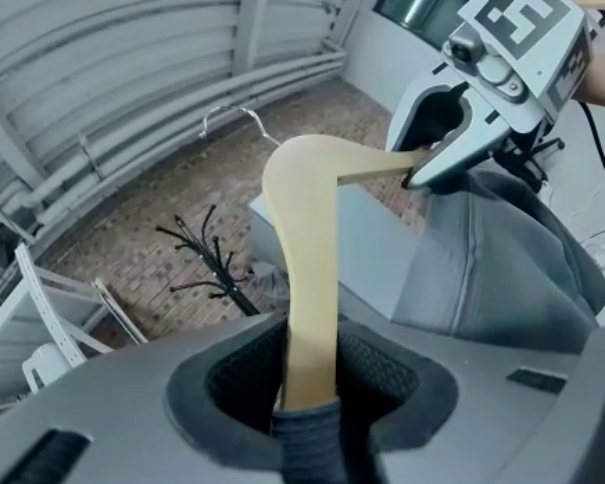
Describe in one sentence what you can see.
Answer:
My gripper is holding one arm of a pale clothes hanger while another gripper with a black-and-white marker holds its other arm, with dark grey fabric, a black coat stand and a brick-patterned floor beyond.
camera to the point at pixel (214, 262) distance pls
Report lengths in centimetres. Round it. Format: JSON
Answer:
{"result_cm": 81}
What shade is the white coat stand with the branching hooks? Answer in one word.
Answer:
Black
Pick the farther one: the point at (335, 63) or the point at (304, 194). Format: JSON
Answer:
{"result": "point at (335, 63)"}
